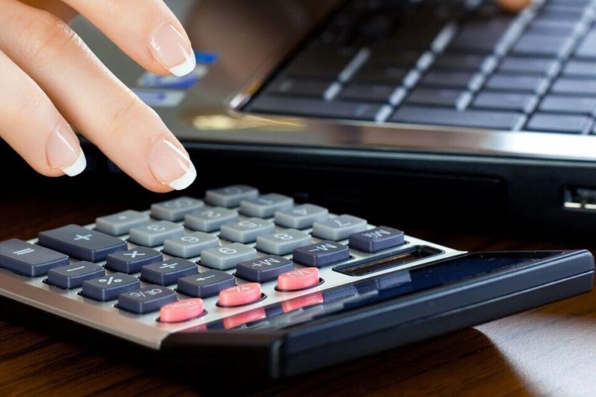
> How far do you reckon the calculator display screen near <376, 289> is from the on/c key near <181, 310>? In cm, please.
I'd say 4.6 centimeters.
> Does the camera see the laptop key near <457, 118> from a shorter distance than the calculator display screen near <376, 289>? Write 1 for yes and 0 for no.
0
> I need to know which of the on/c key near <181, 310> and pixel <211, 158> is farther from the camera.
That's pixel <211, 158>.
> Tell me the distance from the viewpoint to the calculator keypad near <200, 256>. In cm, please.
45.0 centimeters or so.
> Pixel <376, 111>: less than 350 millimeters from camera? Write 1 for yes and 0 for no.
0
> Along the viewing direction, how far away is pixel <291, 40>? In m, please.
About 0.610 meters.
